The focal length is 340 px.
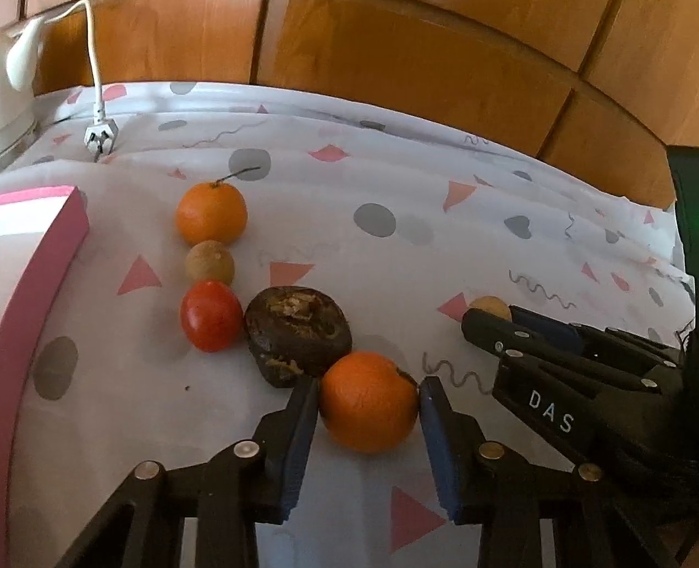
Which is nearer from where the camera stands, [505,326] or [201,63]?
[505,326]

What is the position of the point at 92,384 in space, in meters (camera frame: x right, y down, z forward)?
(-0.108, 0.040, 0.106)

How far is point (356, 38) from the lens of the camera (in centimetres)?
29.2

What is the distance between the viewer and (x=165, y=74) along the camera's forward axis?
29.4 cm

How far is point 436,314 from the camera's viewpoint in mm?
187

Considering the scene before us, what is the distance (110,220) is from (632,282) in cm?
48.4

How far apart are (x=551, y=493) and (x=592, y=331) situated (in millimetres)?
116

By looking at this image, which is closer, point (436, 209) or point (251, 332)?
point (251, 332)

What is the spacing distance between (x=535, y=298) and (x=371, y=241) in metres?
0.127

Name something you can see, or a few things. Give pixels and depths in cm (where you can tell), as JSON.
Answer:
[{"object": "dark wrinkled fruit", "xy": [296, 334], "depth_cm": 12.9}, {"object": "small tan round fruit", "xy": [488, 305], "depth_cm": 17.2}, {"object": "red tomato", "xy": [210, 317], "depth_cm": 12.6}, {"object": "small brown fruit", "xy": [210, 260], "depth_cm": 14.7}, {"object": "loose power plug", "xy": [100, 138], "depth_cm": 21.7}, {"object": "pink-rimmed tray", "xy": [24, 297]}]

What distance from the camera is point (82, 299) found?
13.0 centimetres

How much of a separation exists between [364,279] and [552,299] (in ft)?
0.491

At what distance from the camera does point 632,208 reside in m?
0.374

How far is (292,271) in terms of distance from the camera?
0.600ft

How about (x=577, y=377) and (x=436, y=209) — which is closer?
(x=577, y=377)

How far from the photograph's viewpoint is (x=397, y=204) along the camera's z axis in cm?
24.6

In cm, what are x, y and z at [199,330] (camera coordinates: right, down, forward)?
(-6.0, 1.8, 12.5)

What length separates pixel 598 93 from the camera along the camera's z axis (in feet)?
1.021
